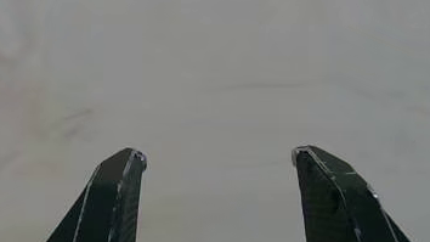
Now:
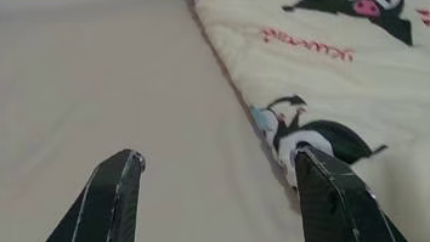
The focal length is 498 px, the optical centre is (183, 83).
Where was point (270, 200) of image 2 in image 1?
out of view
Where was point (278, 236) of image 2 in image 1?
out of view
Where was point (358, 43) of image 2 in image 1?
out of view
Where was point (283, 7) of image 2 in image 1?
out of view
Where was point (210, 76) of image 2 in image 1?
out of view
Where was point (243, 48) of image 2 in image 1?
out of view
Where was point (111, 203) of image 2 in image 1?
on the gripper
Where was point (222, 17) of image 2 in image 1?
out of view
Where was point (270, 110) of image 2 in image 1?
out of view
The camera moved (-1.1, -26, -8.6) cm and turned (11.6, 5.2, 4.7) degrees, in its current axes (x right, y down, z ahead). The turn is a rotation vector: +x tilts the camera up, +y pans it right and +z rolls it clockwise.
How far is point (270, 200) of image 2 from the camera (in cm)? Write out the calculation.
In image 1: out of view, so can't triangulate
Depth ≈ 57.3 cm
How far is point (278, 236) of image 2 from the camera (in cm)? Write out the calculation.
In image 1: out of view, so can't triangulate
Depth ≈ 53.6 cm
